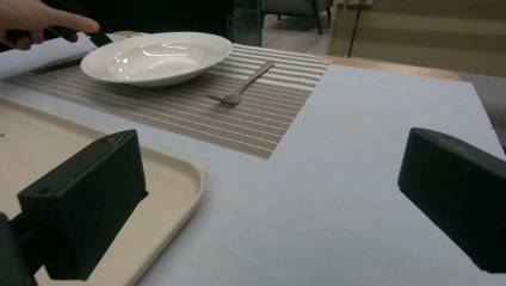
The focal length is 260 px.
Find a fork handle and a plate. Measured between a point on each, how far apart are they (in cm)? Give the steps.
Fork handle: at (269, 62), depth: about 42.9 cm
Plate: at (155, 60), depth: about 43.0 cm
Offset across the image: about 18.8 cm
Depth offset = 43.0 - 42.9 = 0.1 cm
Total distance = sqrt(offset across the image^2 + depth offset^2) = sqrt(18.8^2 + 0.1^2) = 18.8 cm
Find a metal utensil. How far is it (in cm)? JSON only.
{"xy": [233, 98], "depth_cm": 33.2}
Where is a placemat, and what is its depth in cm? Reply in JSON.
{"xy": [246, 126], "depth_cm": 28.1}
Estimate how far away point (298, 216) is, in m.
0.186
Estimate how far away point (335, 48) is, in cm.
146.0
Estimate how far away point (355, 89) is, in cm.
34.6
